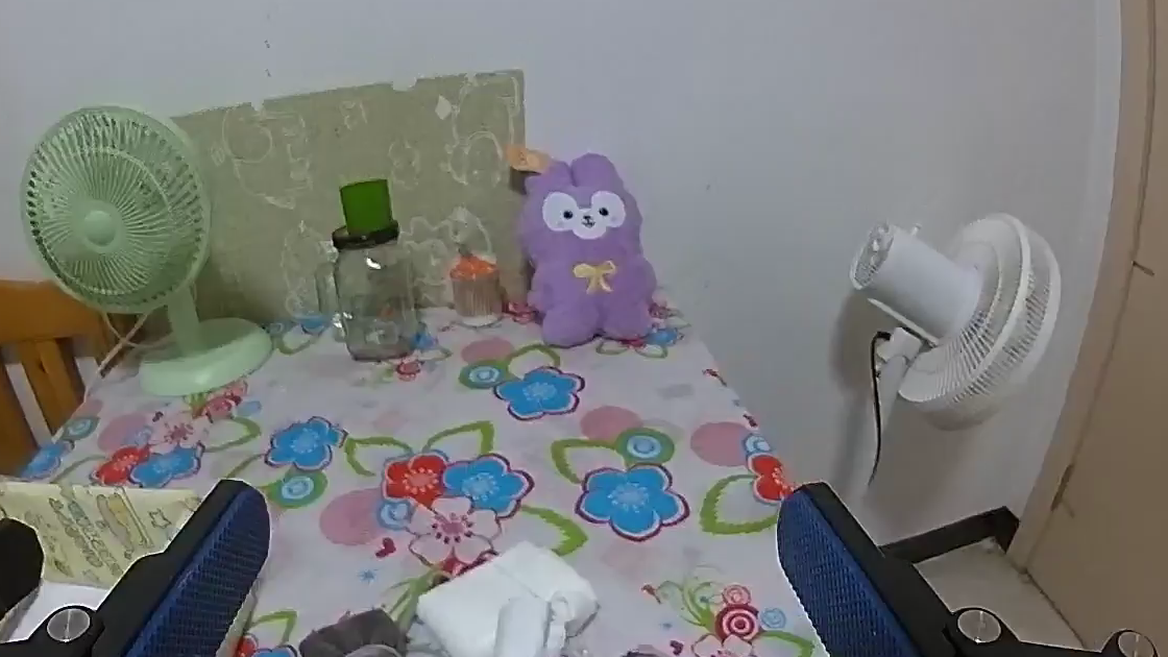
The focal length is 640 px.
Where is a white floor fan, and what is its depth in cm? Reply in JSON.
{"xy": [975, 311], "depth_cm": 63.1}
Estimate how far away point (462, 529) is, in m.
0.43
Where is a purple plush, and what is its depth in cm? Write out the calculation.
Pixel: (581, 221)
Opposite edges: (529, 259), (641, 242)
Size in the image = √((641 - 529)² + (259 - 242)²) = 113 px
Real size ≈ 12.3 cm
Distance from the camera = focal length × real size / size in the image = 640 × 12.3 / 113 = 69.7 cm
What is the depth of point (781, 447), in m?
0.95
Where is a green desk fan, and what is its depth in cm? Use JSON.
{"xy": [112, 184], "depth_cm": 50.0}
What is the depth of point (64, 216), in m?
0.50
